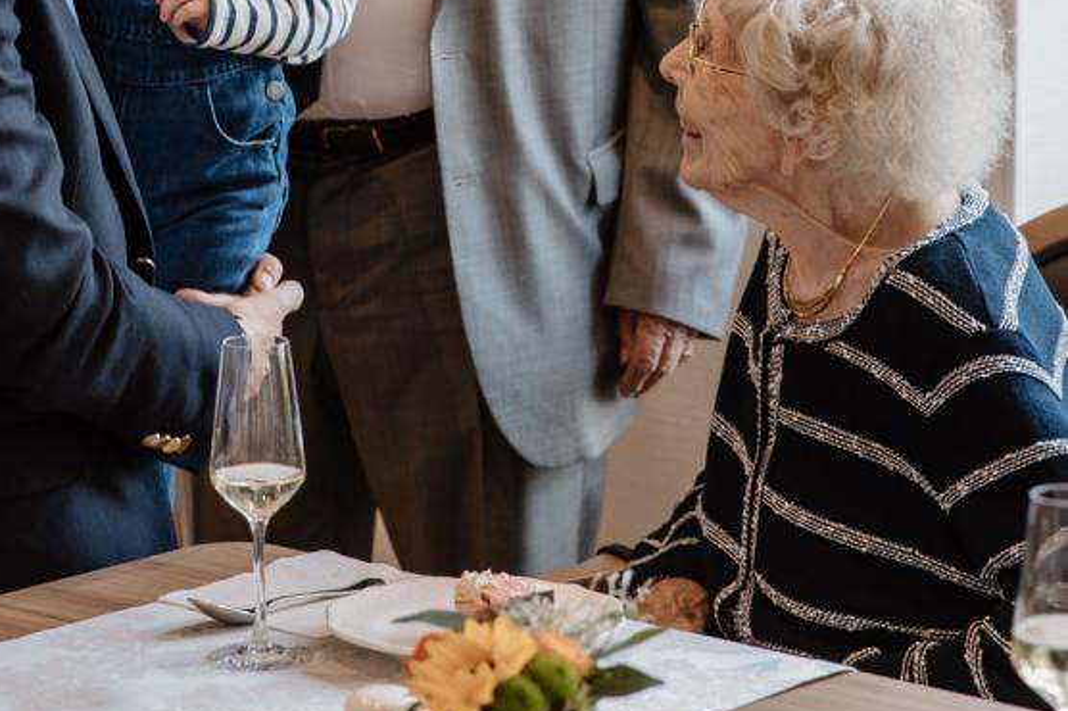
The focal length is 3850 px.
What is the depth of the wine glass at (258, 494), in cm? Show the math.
Edge pixels: (256, 340), (256, 670)
True span ≈ 22.7 cm
Span in the image = 670 - 340 = 330 px
Depth = focal length · true span / span in the image = 3850 · 22.7 / 330 = 264.8 cm
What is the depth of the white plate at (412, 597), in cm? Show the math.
Edge pixels: (338, 640), (603, 595)
True span ≈ 18.8 cm
Span in the image = √((603 - 338)² + (640 - 595)²) = 269 px
Depth = focal length · true span / span in the image = 3850 · 18.8 / 269 = 269.1 cm
